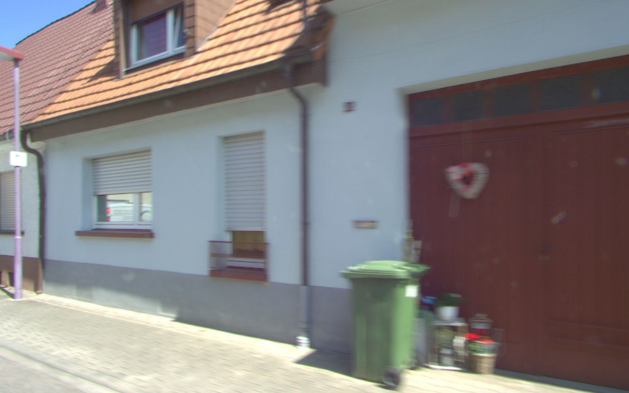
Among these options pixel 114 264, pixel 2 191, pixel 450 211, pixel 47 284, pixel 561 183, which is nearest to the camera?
pixel 561 183

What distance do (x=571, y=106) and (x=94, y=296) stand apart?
774 centimetres

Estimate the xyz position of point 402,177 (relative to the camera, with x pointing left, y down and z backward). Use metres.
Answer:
(-0.96, -0.19, -4.45)

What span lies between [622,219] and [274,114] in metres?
3.87

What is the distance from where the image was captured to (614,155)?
11.4ft

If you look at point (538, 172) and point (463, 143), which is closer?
point (538, 172)

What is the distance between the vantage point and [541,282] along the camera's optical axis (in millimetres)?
3763

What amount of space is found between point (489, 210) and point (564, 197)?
0.67 metres

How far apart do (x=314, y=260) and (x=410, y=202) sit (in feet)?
4.31

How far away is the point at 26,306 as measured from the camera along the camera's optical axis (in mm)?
7244

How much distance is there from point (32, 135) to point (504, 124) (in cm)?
880

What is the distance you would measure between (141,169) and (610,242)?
6.71m

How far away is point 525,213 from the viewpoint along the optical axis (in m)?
3.88

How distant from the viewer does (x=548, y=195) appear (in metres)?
3.77

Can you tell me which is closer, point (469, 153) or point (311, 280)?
point (469, 153)

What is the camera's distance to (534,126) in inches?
152

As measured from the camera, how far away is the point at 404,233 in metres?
4.45

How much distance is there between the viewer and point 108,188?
25.4 ft

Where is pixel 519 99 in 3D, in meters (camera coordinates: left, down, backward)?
(-2.00, -0.90, -3.95)

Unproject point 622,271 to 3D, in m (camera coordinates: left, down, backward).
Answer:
(-2.67, 0.62, -3.41)

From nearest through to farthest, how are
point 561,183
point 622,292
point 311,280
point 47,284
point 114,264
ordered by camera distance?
point 622,292 → point 561,183 → point 311,280 → point 114,264 → point 47,284

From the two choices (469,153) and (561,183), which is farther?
(469,153)

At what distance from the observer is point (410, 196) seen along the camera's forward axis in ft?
14.9
